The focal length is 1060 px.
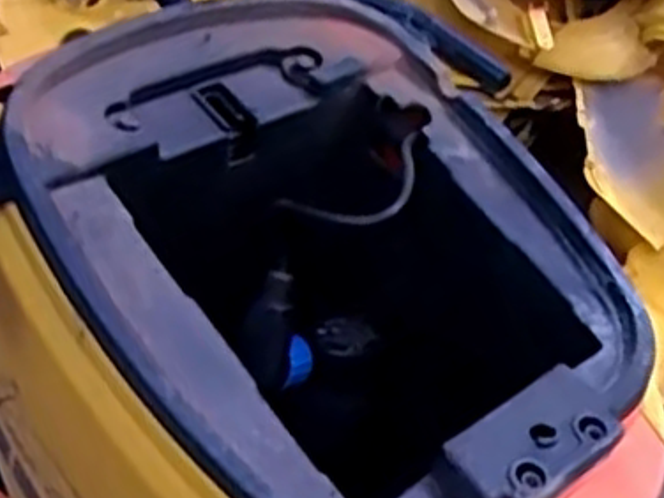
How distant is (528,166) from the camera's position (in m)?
0.566

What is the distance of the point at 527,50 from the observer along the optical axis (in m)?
1.307

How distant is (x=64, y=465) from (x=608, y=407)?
0.801 ft

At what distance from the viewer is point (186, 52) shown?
568 mm

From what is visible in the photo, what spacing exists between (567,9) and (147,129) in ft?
3.075

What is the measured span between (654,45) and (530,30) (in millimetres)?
190

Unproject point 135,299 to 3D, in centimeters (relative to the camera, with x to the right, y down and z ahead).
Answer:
(-8.5, 2.1, 47.3)

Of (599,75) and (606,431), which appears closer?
(606,431)

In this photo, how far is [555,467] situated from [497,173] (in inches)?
7.32

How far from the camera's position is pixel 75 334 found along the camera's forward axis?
453 mm

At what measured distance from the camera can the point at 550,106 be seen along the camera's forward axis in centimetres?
134.6

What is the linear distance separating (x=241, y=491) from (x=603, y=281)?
0.224m

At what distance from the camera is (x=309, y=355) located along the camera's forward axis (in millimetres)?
611

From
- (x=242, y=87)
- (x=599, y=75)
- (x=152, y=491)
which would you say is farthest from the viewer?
(x=599, y=75)

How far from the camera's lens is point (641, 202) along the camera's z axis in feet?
4.173

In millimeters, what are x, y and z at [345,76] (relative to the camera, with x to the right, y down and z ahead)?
(7, -96, 586)

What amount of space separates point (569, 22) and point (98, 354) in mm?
1048

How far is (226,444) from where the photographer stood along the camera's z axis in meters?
0.423

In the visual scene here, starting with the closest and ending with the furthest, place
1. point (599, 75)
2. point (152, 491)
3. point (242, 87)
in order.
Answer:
1. point (152, 491)
2. point (242, 87)
3. point (599, 75)

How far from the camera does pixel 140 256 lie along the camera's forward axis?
482 mm

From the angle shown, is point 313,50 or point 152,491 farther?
point 313,50

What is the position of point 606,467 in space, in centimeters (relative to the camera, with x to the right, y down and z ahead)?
(12.9, 10.2, 49.6)
